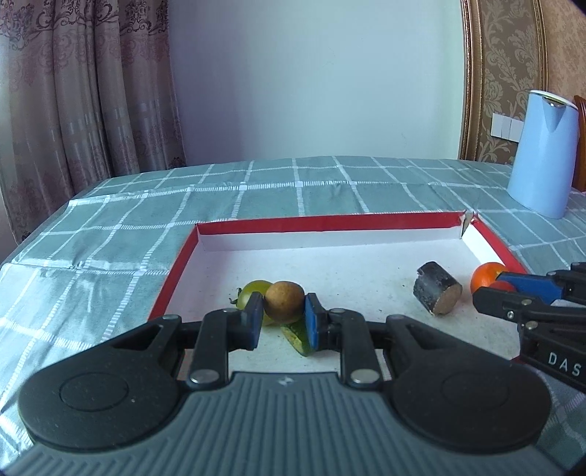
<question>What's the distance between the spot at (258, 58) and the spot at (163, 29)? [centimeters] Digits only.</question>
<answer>50.2</answer>
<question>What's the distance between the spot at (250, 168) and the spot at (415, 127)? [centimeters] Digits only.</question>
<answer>77.8</answer>
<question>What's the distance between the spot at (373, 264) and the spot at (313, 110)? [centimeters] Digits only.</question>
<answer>92.9</answer>
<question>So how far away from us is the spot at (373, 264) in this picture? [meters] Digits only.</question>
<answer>0.260</answer>
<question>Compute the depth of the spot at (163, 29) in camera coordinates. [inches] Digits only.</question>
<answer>35.4</answer>
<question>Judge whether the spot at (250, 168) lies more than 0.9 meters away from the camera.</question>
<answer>No</answer>
